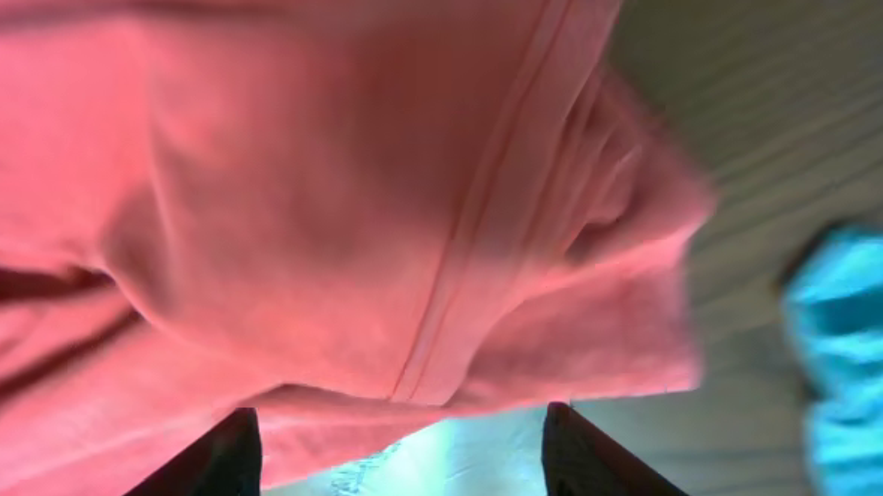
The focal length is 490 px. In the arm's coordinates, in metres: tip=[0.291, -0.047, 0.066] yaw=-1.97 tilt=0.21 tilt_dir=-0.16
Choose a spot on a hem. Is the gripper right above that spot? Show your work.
Hem: pixel (451, 310)
Going straight down, the gripper lands at: (410, 329)
Gap right in the picture ≈ 0.013 m
Gap up in the picture ≈ 0.007 m
Picture right, in the arm's axes = (cos(yaw), sin(yaw)) = (cos(-1.97), sin(-1.97)) = (-0.389, -0.921)
Picture up, in the arm's axes = (-sin(yaw), cos(yaw)) = (0.921, -0.389)
Move = gap right · picture right + gap up · picture up = 0.013 · (-0.389, -0.921) + 0.007 · (0.921, -0.389) = (0.001, -0.015) m
New position = tip + move = (0.291, -0.047) + (0.001, -0.015) = (0.292, -0.062) m
Length of the move = √(0.001² + (-0.015)²) = 0.015 m
Lined up (within 0.02 m)? 0.015 < 0.02, so yes
